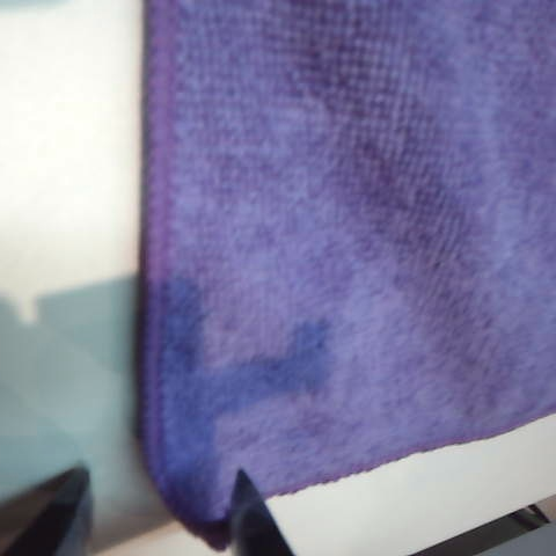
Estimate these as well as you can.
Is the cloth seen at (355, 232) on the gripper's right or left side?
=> right
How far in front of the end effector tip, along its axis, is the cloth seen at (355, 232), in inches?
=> approximately 1.1 in
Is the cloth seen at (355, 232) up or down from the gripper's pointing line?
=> up
